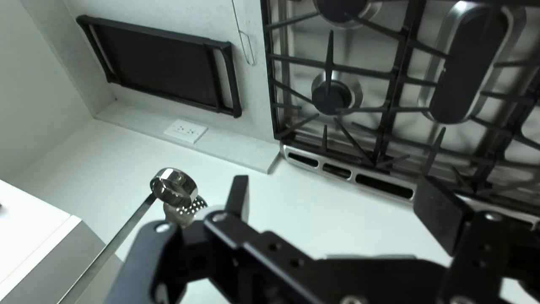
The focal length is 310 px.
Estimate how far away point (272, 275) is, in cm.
8.3
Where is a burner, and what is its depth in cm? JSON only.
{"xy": [346, 96], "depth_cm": 66.8}
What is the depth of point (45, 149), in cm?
93.5
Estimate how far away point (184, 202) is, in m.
0.46
